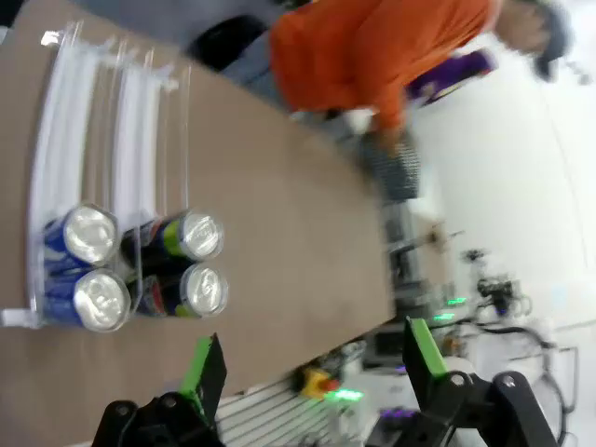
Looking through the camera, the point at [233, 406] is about 0.67m away.
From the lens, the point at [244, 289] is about 0.58m away.
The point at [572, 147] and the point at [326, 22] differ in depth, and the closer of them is the point at [326, 22].
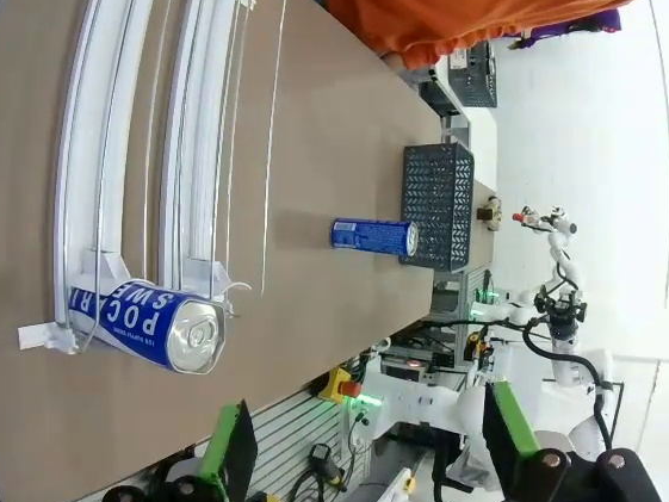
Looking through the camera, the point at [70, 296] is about 0.30m away.
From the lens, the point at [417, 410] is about 1.04m away.
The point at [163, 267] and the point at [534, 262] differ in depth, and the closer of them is the point at [163, 267].
